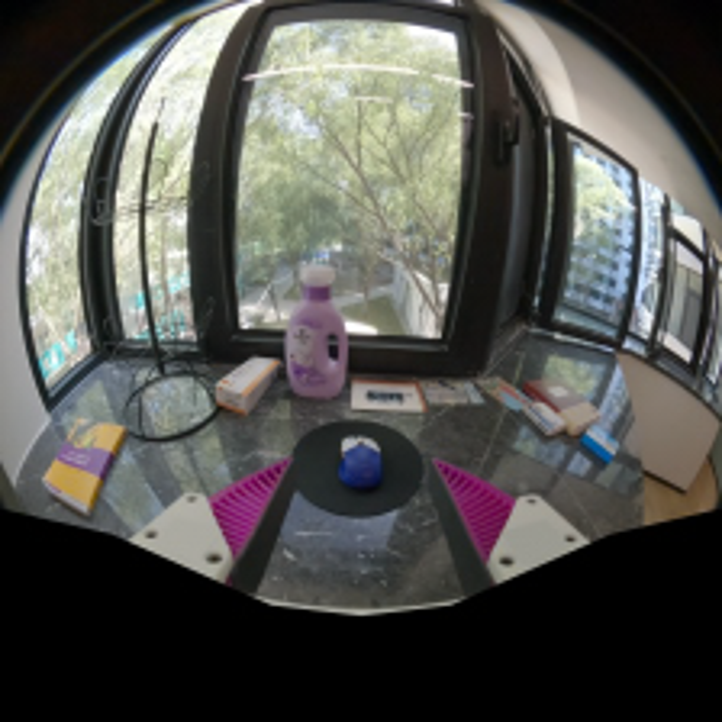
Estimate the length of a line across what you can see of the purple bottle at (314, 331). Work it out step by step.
True span ≈ 10.7 cm
Endpoints: (288, 331), (343, 331)
Span in pixels = 343 − 288 = 55 px
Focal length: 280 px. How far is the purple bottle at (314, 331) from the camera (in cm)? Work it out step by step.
Distance = focal length × true span ÷ span in pixels = 280 × 10.7 ÷ 55 = 54.5 cm
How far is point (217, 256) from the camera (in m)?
0.543
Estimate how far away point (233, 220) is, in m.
0.560
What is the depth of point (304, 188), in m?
0.546
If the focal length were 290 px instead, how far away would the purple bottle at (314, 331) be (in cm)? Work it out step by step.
Distance = focal length × true span ÷ span in pixels = 290 × 10.7 ÷ 55 = 56.4 cm
